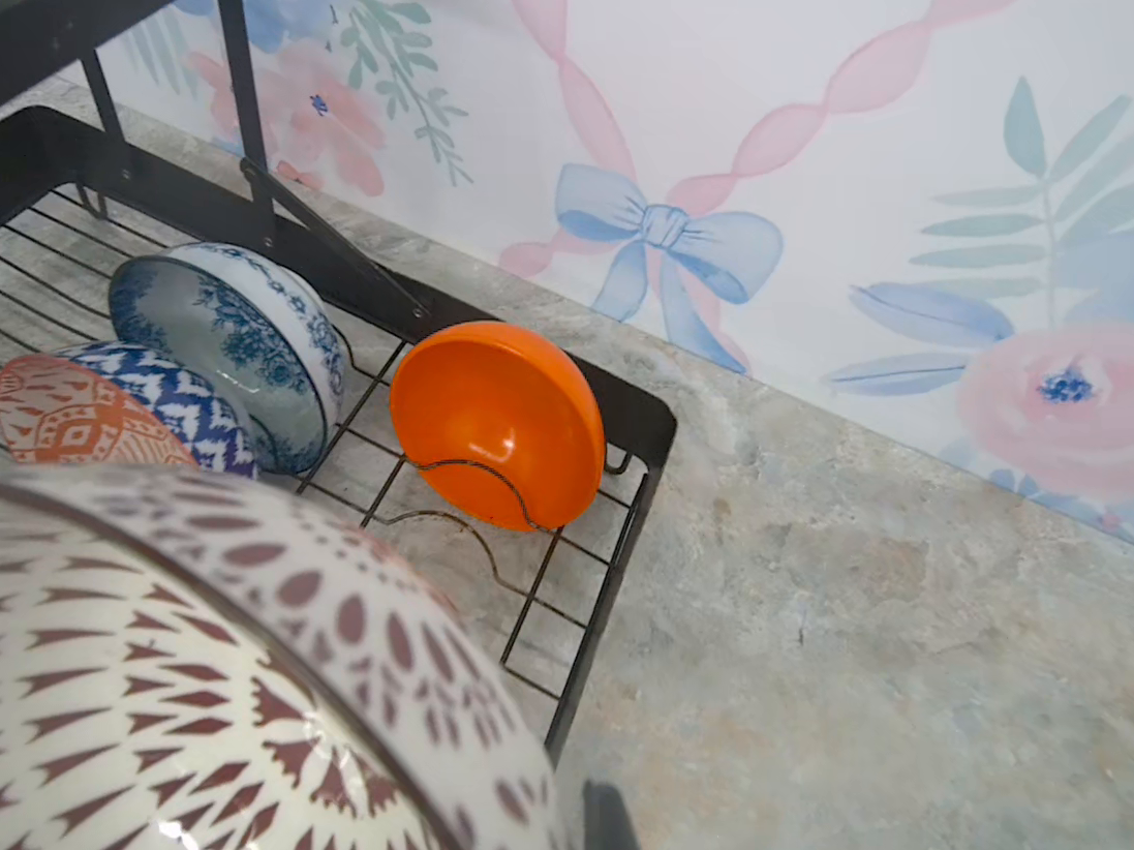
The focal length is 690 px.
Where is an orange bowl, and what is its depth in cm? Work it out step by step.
Position in the image: (492, 397)
Edges: (393, 380), (604, 464)
Span in the image = sqrt((604 - 393)^2 + (464 - 380)^2) = 227 px
True span ≈ 11.1 cm
Distance = focal length * true span / span in the image = 690 * 11.1 / 227 = 33.7 cm
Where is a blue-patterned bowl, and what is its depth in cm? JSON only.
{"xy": [161, 385], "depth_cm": 26.7}
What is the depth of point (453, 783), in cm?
6.2
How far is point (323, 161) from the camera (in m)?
0.492
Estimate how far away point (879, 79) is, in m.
0.332
